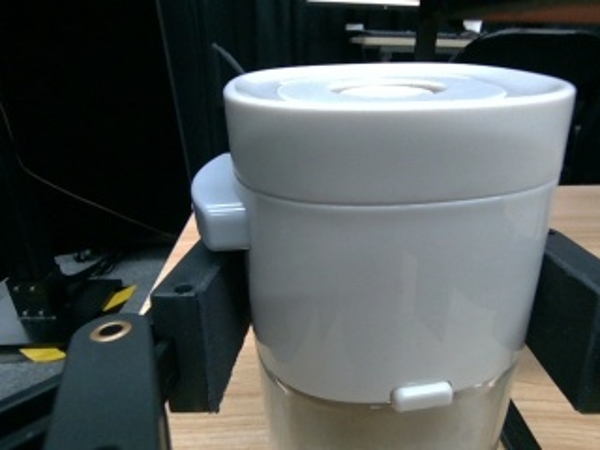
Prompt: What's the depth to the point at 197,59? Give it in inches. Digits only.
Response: 44.5

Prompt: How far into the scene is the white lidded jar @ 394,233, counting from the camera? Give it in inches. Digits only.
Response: 2.5

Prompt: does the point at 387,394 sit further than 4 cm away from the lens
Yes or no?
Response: yes

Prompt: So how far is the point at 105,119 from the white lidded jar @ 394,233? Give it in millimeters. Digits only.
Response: 1138

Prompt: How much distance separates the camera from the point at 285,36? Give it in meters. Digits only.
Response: 1.679

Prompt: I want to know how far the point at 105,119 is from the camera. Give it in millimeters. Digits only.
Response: 1052

